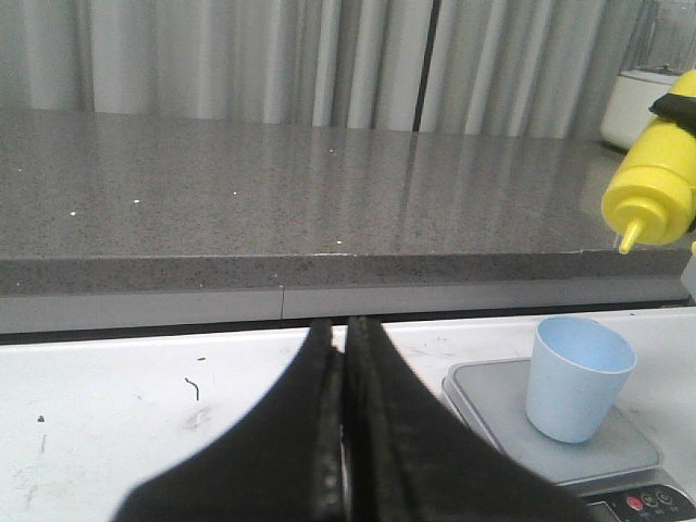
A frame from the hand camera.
Please tell me how long the cup located at (581, 367) is. In mm, please. Answer in a sentence. The actual length of the cup located at (581, 367) is close to 102 millimetres.
What distance separates the yellow bottle located at (648, 201) from the camera? In mm, please. Answer in a sentence. From the viewpoint of this photo, the yellow bottle located at (648, 201) is 385 millimetres away.
